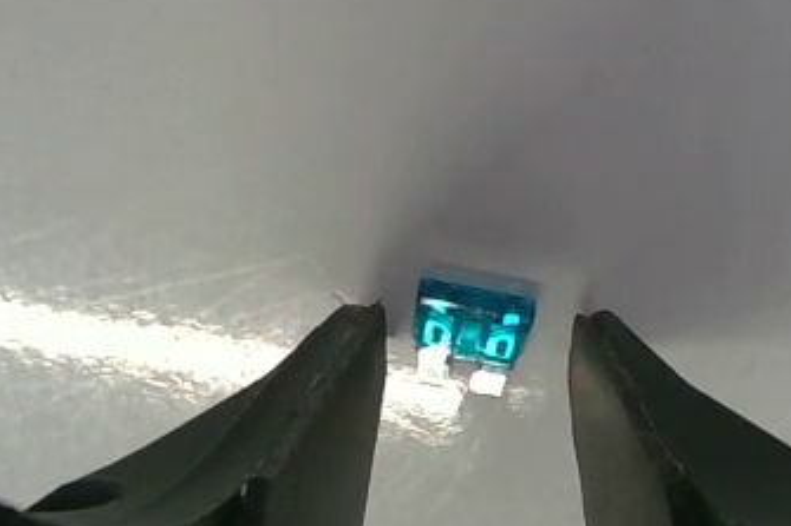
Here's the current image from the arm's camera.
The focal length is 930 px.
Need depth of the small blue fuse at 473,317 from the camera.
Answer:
15.1cm
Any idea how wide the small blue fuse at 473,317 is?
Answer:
1.9cm
